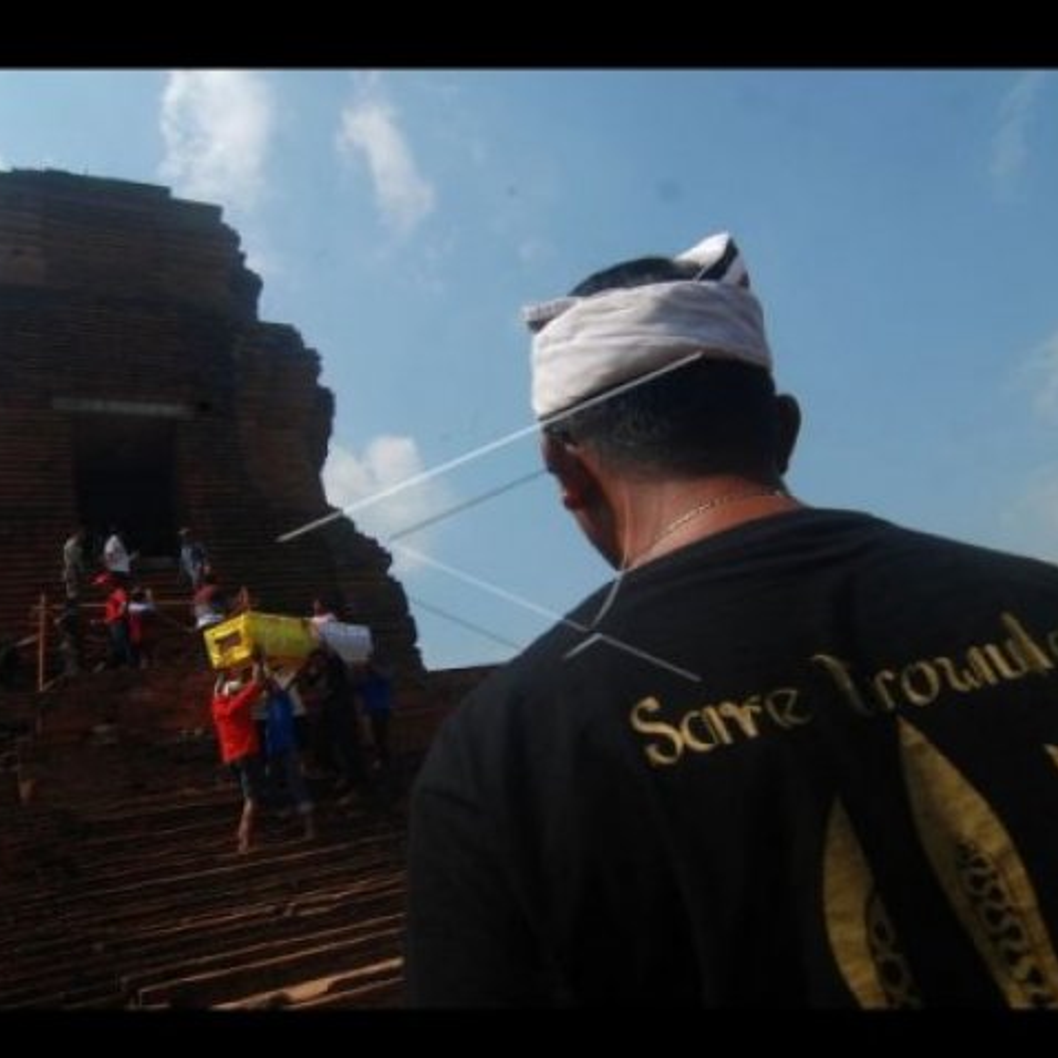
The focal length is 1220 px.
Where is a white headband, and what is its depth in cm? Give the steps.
Location: (645, 328)
Edges: (532, 366), (751, 293)
Apparent span = √((751 - 532)² + (366 - 293)²) = 231 px
Physical span ≈ 18.7 cm
Depth = focal length · physical span / apparent span = 1220 · 18.7 / 231 = 98.8 cm
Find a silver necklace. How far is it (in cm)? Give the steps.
Location: (702, 510)
Edges: (629, 563), (773, 488)
Apparent span = √((773 - 629)² + (563 - 488)²) = 162 px
Physical span ≈ 12.5 cm
Depth = focal length · physical span / apparent span = 1220 · 12.5 / 162 = 94.1 cm
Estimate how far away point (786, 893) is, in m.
0.806
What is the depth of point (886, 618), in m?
0.865
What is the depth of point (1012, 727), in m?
0.840
